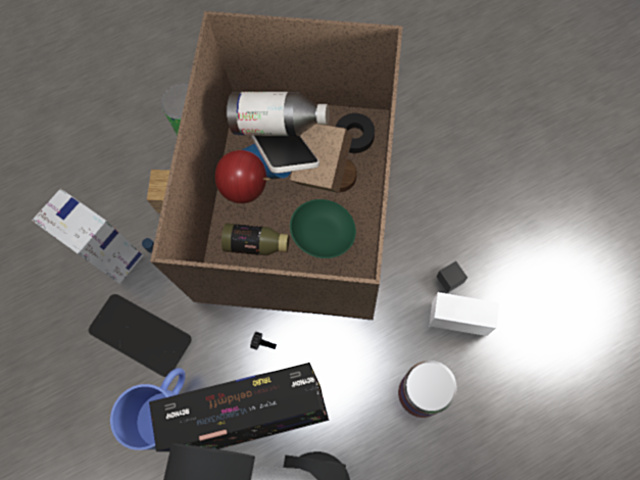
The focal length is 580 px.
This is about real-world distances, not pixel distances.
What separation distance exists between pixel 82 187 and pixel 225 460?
0.71 m

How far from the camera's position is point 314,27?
0.89 m

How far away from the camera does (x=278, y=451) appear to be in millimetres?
878

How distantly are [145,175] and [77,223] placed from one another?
224mm

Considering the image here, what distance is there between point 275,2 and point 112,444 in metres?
0.87

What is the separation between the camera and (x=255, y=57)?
0.98 metres

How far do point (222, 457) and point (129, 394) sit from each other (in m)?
0.38

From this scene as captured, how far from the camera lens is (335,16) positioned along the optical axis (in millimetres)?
1153

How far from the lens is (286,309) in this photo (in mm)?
942

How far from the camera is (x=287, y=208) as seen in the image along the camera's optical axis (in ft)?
3.33

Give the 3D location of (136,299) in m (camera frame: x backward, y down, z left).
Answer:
(-0.974, 0.100, 0.307)

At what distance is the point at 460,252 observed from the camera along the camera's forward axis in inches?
38.34

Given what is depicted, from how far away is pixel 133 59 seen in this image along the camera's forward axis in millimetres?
1140

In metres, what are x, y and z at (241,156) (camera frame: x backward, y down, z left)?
(-0.886, -0.125, 0.119)

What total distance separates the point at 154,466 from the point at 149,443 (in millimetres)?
35

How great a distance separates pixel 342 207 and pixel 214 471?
1.878 ft

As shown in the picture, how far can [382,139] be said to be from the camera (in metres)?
1.05

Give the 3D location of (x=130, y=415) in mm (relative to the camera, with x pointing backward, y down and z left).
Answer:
(-872, 265, 286)
